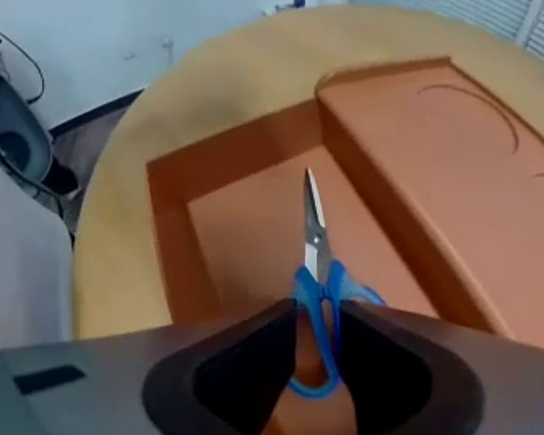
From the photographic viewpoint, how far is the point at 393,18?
0.401m

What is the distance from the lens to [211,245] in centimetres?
17.5

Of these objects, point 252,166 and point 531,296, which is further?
point 252,166

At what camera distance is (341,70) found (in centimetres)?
15.1

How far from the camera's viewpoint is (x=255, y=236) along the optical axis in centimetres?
17.3

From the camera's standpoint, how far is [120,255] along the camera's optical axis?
0.192m

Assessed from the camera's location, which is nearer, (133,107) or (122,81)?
(133,107)

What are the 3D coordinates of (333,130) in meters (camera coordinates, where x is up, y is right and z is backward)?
(0.061, 0.042, -0.161)

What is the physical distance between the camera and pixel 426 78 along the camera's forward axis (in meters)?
0.155

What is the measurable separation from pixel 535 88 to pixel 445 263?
1.626 ft

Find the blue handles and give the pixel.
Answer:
(319, 335)

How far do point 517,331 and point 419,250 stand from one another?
0.063 meters

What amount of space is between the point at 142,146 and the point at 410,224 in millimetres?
265

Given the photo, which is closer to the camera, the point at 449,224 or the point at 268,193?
the point at 449,224

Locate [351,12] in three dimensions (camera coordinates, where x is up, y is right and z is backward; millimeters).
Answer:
(466, 161, -421)

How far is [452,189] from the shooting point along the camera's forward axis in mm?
109

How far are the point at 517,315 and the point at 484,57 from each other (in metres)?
0.524

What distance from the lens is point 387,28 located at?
1.205 ft
